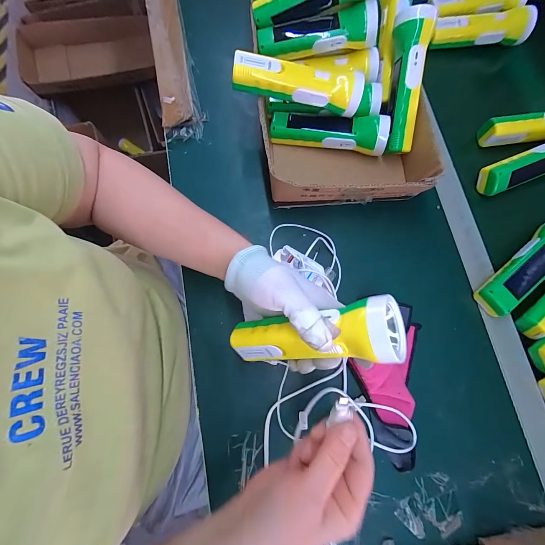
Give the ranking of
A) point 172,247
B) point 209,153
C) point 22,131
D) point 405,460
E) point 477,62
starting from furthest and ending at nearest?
point 477,62, point 209,153, point 405,460, point 172,247, point 22,131

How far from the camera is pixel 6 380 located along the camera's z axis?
17.2 centimetres

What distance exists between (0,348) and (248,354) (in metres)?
0.192

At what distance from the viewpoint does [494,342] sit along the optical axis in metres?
0.369

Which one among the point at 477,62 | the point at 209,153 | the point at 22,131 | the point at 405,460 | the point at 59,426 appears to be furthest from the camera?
the point at 477,62

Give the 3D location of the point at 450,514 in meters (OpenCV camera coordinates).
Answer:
(0.210, 0.285, 0.328)

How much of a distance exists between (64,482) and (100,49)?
133.7 cm

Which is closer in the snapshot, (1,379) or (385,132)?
(1,379)

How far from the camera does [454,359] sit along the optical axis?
37.3 cm

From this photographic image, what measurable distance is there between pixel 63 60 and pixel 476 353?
4.844 ft

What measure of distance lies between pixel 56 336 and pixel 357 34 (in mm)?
516

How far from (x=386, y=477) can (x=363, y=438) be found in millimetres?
168

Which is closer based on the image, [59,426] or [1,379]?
[1,379]

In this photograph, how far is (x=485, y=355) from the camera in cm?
36.4

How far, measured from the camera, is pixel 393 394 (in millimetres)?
340

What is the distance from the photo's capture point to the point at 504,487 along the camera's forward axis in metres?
0.335

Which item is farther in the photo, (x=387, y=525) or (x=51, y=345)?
(x=387, y=525)

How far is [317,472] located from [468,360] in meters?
0.276

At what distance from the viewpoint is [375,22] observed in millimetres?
384

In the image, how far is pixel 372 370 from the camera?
34.0cm

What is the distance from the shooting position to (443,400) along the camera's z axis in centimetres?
35.9

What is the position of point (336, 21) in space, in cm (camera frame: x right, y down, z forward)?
(9.3, -36.1, 39.5)

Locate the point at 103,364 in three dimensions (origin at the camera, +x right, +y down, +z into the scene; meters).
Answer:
(-0.135, 0.073, 0.224)
